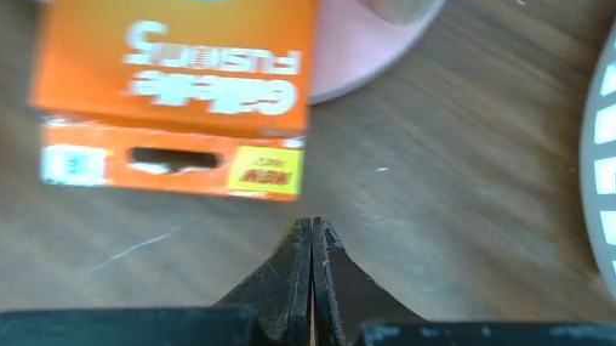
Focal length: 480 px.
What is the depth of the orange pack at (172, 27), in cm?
17.8
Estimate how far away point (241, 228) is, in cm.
22.2
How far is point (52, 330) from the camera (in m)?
0.033
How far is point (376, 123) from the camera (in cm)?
22.8
